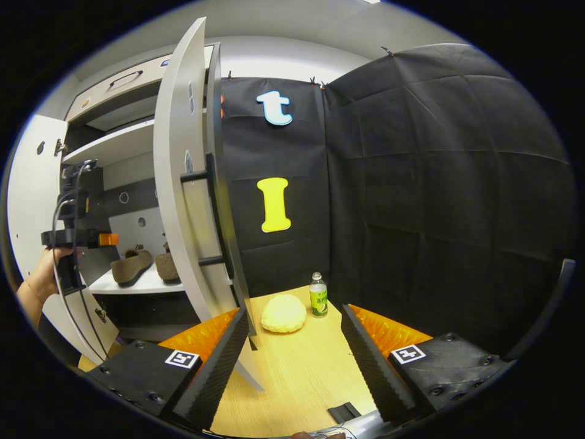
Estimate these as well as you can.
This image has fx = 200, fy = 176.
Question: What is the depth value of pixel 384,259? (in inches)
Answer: 35.4in

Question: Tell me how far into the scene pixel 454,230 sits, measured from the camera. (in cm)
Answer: 53.3cm

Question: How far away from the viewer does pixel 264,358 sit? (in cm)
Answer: 48.7cm

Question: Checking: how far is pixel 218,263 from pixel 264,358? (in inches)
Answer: 21.9in

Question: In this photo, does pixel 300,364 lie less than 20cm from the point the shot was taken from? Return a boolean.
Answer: false

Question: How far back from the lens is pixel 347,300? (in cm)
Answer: 118.6cm

